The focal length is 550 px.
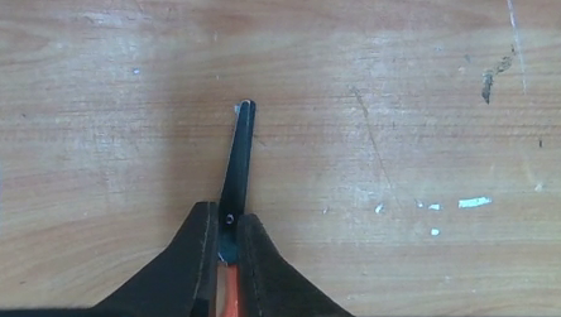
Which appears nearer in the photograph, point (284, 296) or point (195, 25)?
point (284, 296)

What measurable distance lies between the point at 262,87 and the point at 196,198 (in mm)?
35

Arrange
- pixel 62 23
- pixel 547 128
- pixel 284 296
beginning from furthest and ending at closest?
pixel 547 128 → pixel 62 23 → pixel 284 296

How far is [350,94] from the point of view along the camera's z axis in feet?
0.474

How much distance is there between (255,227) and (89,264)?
55mm

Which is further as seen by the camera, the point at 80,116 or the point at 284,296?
the point at 80,116

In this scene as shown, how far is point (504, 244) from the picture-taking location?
6.40 inches

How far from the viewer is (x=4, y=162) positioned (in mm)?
140

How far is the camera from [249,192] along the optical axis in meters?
0.150

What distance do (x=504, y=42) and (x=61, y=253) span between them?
132mm

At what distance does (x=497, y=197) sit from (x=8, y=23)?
0.138 m

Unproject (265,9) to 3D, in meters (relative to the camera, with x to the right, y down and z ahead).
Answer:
(-0.004, -0.037, 0.136)

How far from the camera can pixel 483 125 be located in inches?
5.95

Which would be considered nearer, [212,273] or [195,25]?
[212,273]

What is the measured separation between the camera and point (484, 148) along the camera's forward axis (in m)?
0.153

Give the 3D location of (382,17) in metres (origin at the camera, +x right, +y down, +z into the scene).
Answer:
(0.025, -0.035, 0.140)

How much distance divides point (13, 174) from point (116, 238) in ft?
0.108

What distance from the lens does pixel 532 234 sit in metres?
0.163

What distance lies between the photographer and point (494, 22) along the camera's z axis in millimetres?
143

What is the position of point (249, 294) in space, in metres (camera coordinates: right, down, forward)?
(-0.005, 0.023, 0.090)

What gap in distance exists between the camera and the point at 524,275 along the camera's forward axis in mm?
166

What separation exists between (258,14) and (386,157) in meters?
0.051

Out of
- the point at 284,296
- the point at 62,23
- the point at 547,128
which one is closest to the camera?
the point at 284,296
